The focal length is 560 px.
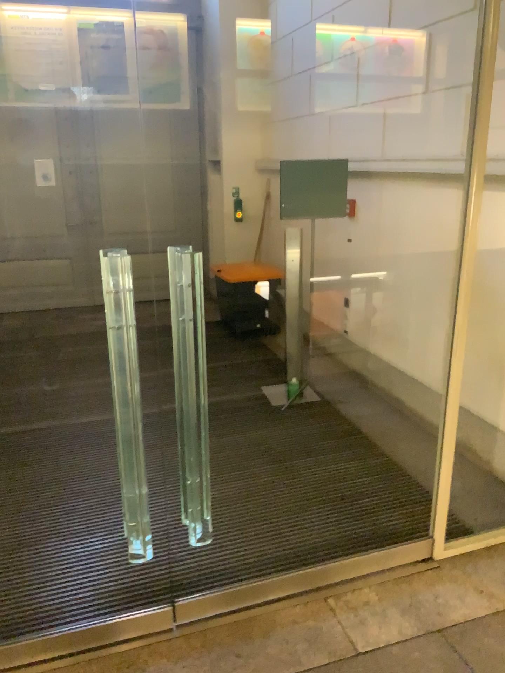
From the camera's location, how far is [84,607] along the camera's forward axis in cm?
237

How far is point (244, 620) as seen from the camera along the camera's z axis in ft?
7.57

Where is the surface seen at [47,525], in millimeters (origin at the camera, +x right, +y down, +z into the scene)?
(-1064, 1026, 2932)

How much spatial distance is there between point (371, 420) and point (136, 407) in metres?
2.41

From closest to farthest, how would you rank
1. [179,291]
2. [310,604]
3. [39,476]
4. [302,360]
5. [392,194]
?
[179,291] → [310,604] → [39,476] → [392,194] → [302,360]

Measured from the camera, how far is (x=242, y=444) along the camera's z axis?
12.4ft

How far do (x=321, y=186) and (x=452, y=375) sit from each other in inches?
81.5

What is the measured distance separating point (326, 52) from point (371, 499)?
12.4 ft

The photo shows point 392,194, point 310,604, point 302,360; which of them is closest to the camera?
point 310,604

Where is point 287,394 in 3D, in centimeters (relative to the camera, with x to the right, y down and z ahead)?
(28, 51, 439)

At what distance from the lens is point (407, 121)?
12.7ft

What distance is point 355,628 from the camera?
2.28 metres

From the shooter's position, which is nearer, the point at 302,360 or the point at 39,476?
the point at 39,476

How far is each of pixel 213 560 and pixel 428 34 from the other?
11.0ft

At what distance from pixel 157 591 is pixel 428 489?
1.66 meters

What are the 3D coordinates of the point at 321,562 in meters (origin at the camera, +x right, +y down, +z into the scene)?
(0.32, 1.09, 2.63)

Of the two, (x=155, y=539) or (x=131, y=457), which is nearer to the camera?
(x=131, y=457)

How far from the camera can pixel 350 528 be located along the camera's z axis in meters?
2.89

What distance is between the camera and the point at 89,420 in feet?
13.3

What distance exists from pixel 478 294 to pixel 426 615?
1619mm

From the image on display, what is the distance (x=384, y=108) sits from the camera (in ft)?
13.6

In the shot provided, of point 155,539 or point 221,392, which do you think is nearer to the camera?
point 155,539

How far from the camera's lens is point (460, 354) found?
236cm
